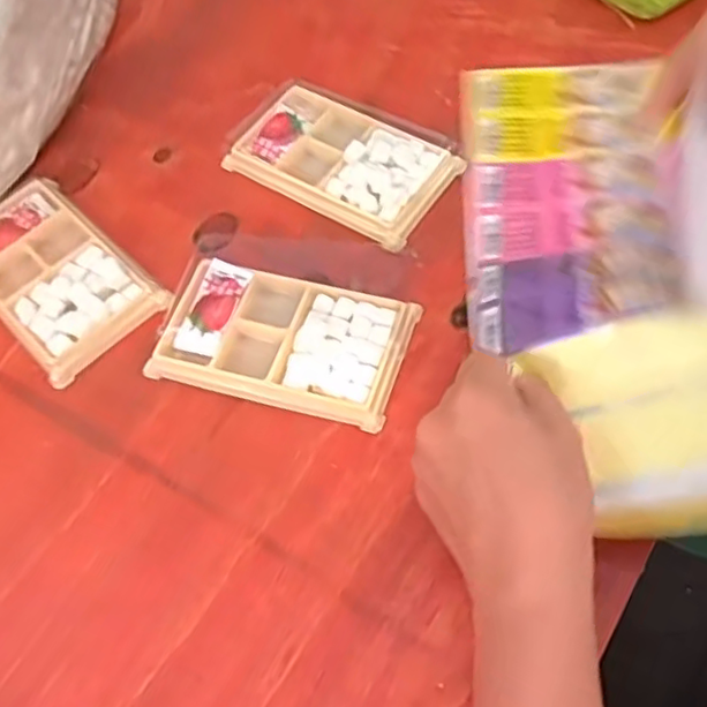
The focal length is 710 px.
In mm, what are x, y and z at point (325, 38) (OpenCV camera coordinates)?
(-17, -227, 531)

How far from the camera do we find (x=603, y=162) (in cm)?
42.9

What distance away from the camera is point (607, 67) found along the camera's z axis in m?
0.471

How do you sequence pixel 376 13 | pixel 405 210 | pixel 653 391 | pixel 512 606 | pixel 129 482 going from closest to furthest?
pixel 512 606 < pixel 653 391 < pixel 129 482 < pixel 405 210 < pixel 376 13

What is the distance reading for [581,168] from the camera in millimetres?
431

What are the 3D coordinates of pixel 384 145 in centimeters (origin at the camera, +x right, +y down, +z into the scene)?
(2.1, -12.9, 44.9)

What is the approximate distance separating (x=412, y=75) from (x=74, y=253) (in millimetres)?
251

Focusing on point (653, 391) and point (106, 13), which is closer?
point (653, 391)

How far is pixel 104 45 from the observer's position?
1.791 feet

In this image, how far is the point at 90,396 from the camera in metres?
0.409

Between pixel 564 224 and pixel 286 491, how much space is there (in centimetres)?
22.1

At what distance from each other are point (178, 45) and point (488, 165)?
259 millimetres

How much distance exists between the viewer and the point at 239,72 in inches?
20.77

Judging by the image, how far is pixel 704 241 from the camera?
306 millimetres

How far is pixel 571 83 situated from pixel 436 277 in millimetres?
177

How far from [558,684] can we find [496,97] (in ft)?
1.218

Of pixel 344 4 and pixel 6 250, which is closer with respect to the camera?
pixel 6 250

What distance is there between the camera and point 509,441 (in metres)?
0.275

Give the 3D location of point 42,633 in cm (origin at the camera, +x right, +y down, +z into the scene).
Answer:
(-14.5, 13.3, 34.8)

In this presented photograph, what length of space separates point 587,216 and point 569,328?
0.337ft

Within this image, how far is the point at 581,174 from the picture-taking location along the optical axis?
42.9cm

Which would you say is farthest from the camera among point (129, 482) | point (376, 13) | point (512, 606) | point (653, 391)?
point (376, 13)

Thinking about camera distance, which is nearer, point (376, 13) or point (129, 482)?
point (129, 482)
